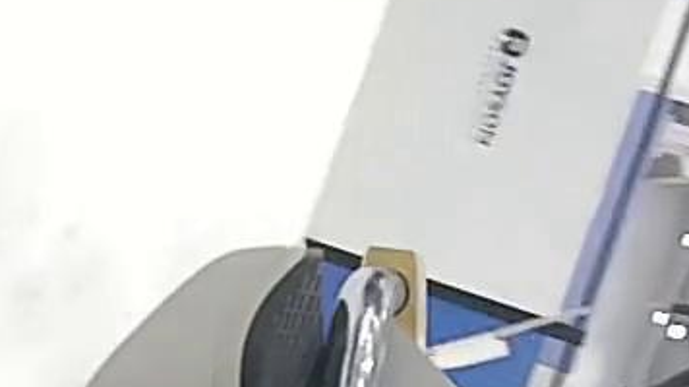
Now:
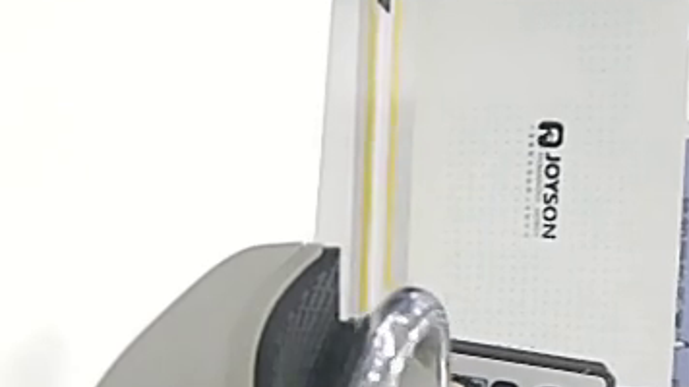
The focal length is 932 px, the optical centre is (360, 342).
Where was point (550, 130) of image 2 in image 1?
[515, 39]
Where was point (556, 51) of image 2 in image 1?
out of view
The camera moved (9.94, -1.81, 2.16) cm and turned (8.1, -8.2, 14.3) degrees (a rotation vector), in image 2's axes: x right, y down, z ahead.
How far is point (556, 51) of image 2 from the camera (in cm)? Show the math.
Match in image 1: out of view, so can't triangulate
Estimated depth ≈ 294.6 cm
